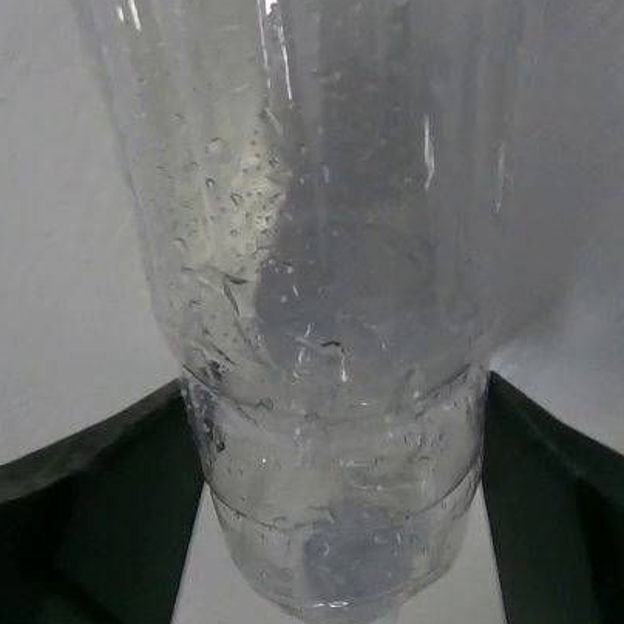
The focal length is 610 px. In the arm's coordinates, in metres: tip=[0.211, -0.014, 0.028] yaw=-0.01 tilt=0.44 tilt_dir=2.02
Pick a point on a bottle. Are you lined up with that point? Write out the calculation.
Bottle: pixel (314, 94)
Going straight down, the gripper lands at: (343, 383)
Offset right in the image ≈ -0.003 m
Offset up in the image ≈ 0.069 m
Image right, in the arm's axes = (cos(yaw), sin(yaw)) = (cos(-0.01), sin(-0.01)) = (1.000, -0.010)
Image up, in the arm's axes = (-sin(yaw), cos(yaw)) = (0.010, 1.000)
Move = offset right · image right + offset up · image up = -0.003 · (1.000, -0.010) + 0.069 · (0.010, 1.000) = (-0.002, 0.069) m
Target = tip + move = (0.211, -0.014) + (-0.002, 0.069) = (0.209, 0.055) m
Distance to move = √((-0.002)² + 0.069²) = 0.069 m
Lined up (within 0.02 m)? 0.069 ≥ 0.02, so no
